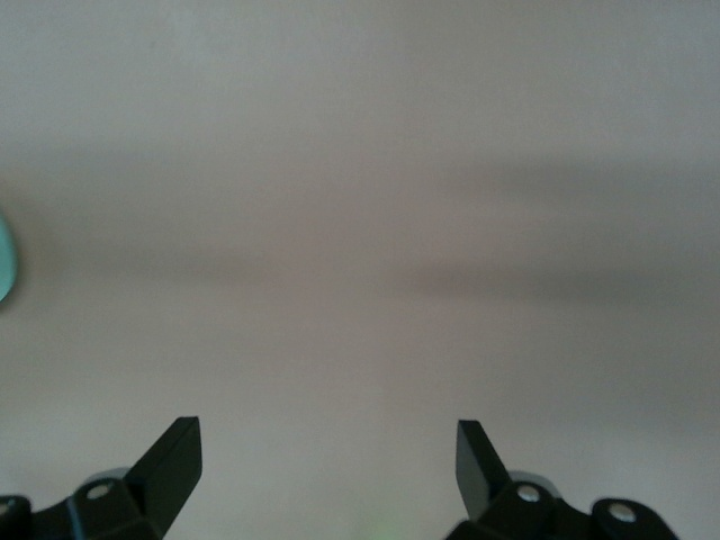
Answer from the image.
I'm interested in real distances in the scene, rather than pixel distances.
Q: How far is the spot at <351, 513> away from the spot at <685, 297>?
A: 18.8 in
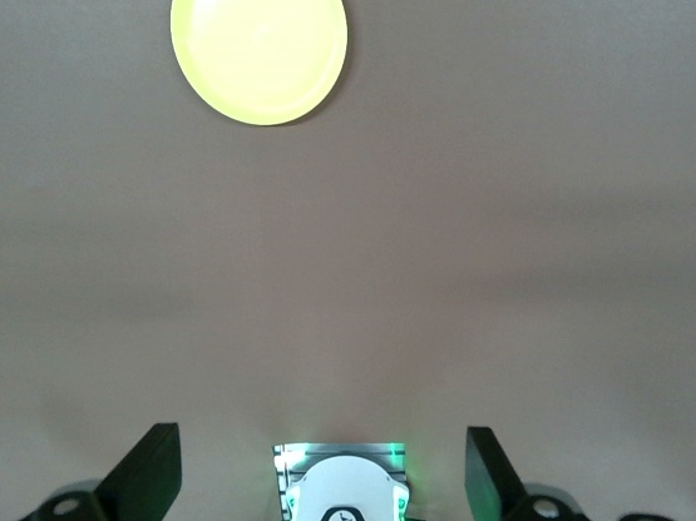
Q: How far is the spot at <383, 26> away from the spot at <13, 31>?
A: 15.9 in
